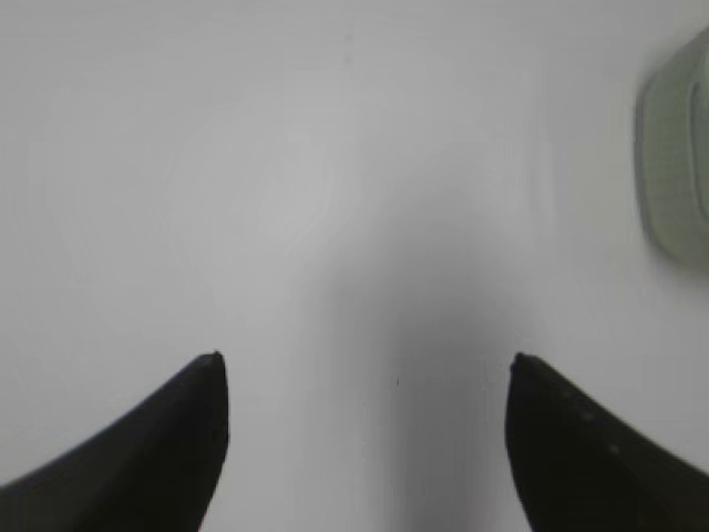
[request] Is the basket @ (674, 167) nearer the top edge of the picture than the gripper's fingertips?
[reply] Yes.
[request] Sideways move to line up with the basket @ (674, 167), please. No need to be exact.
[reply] 184 mm to the right.
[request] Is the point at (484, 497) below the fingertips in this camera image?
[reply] Yes.
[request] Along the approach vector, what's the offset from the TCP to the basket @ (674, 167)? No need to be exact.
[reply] 219 mm ahead.
